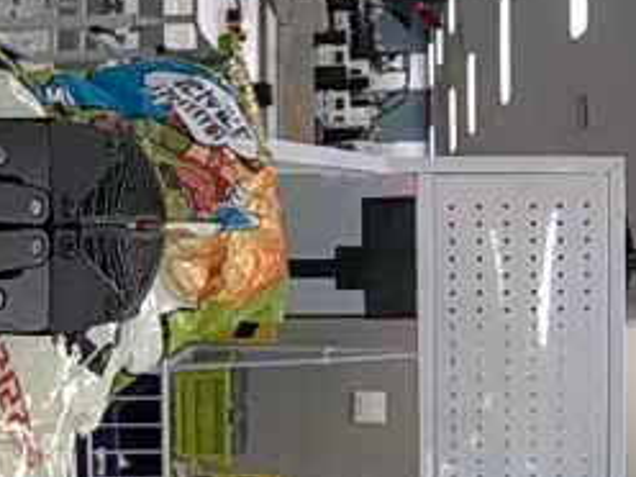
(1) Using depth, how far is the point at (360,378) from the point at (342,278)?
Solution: About 3.0 feet.
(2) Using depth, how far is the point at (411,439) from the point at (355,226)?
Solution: About 2.9 feet.
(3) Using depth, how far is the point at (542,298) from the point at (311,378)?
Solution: About 6.0 feet.
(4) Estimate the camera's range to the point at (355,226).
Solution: About 7.4 feet.
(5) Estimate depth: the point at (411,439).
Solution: About 7.2 feet.
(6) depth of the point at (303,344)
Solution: About 7.4 feet.
